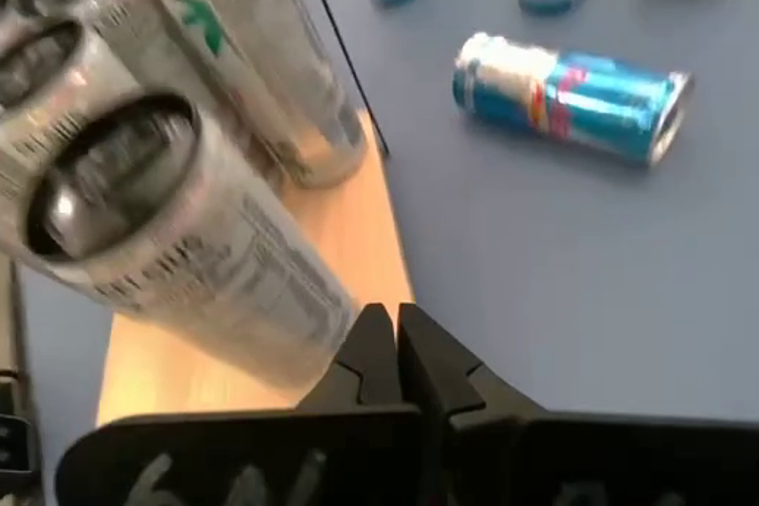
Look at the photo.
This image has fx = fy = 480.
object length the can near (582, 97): 5.4 inches.
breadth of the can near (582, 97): 2.0 inches.
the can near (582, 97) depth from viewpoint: 10.6 inches.
